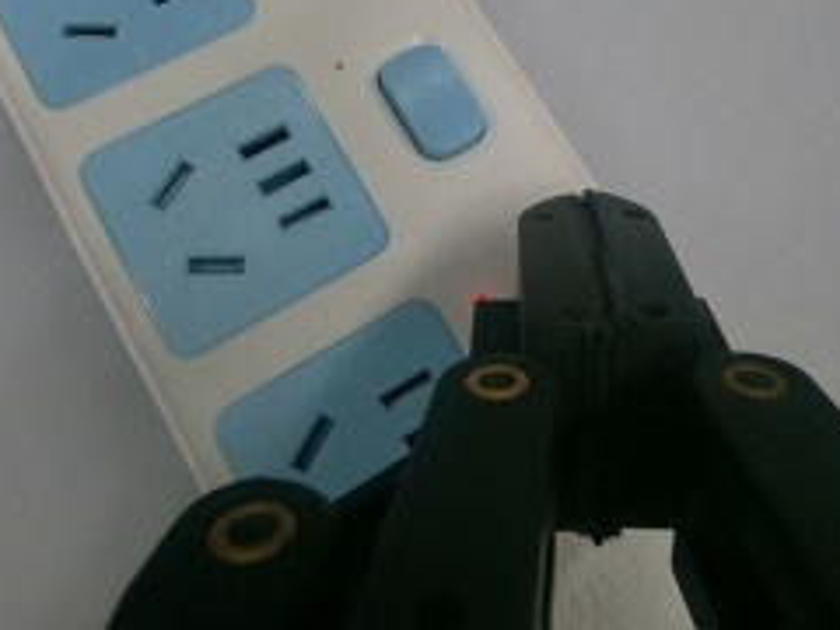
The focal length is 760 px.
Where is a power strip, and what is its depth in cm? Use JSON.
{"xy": [204, 141], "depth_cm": 11.4}
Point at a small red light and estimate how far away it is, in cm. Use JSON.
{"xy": [481, 299], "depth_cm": 10.0}
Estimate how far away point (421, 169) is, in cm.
11.6
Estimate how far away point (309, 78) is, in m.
0.119
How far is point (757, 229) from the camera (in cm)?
15.1
